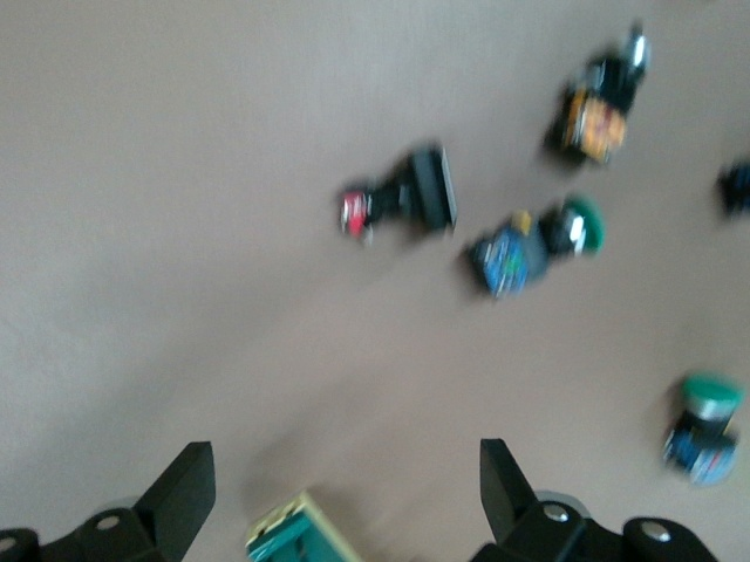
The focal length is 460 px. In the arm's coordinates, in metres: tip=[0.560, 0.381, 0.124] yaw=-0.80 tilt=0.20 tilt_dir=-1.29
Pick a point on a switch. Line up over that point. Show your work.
Switch: pixel (293, 539)
Where the gripper would land: (323, 336)
Gap right in the image ≈ -0.025 m
Gap up in the image ≈ -0.126 m
Image right, in the arm's axes = (cos(yaw), sin(yaw)) = (cos(-0.80), sin(-0.80)) = (0.697, -0.717)
Image up, in the arm's axes = (-sin(yaw), cos(yaw)) = (0.717, 0.697)
Move = gap right * image right + gap up * image up = -0.025 * (0.697, -0.717) + (-0.126) * (0.717, 0.697) = (-0.108, -0.070) m
New position = tip + move = (0.560, 0.381) + (-0.108, -0.070) = (0.452, 0.311) m
Distance to move = sqrt((-0.108)^2 + (-0.070)^2) = 0.129 m
Lined up already (within 0.02 m)? 0.129 >= 0.02, so no
